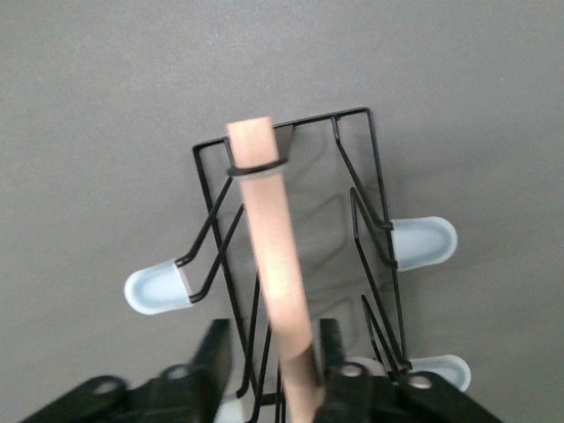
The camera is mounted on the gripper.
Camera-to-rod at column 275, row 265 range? 12.8 cm
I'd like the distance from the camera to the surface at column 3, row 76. 28.8 cm
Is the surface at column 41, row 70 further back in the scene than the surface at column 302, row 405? Yes
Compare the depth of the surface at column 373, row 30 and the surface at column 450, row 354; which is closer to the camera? The surface at column 373, row 30
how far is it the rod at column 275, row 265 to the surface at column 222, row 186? 18.2 cm
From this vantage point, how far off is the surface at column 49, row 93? 29.0 cm
